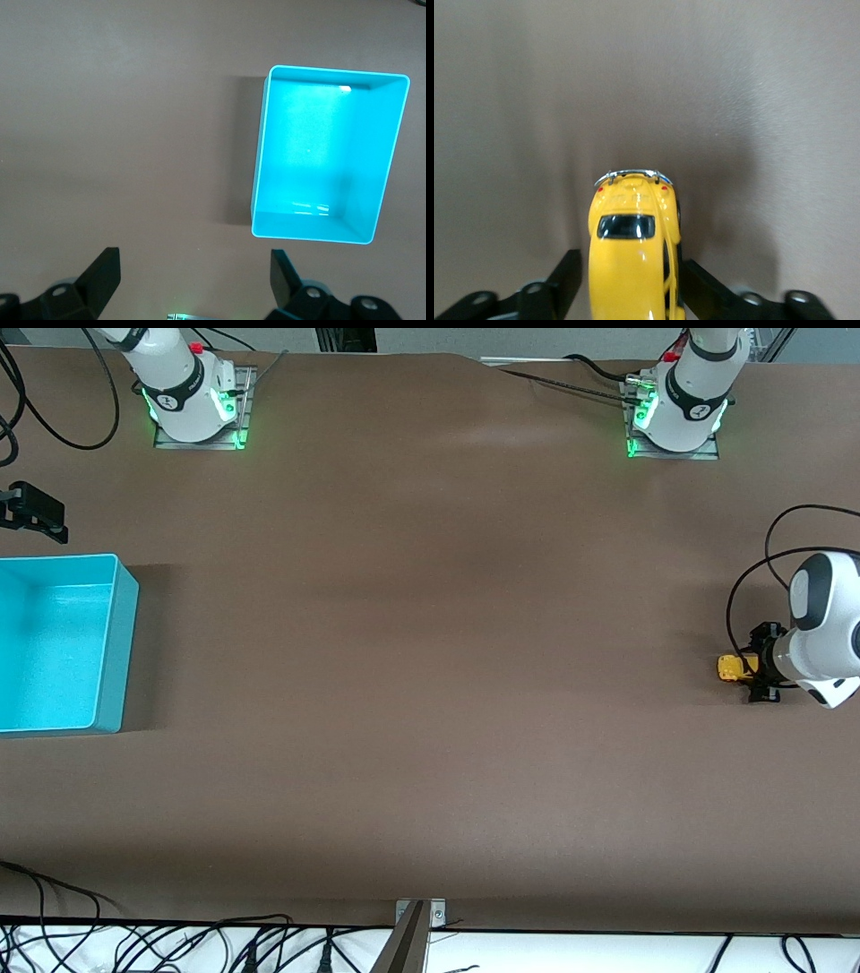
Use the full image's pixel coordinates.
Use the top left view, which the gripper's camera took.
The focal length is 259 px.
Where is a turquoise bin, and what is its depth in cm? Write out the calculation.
Location: (261, 153)
Edges: (257, 148), (392, 162)
Size in pixels = √((392 - 257)² + (162 - 148)²) = 136 px
True size ≈ 24.2 cm
Distance = focal length · true size / size in pixels = 259 · 24.2 / 136 = 46.1 cm
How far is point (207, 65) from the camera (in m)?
0.528
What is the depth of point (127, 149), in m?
0.570
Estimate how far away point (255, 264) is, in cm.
63.1
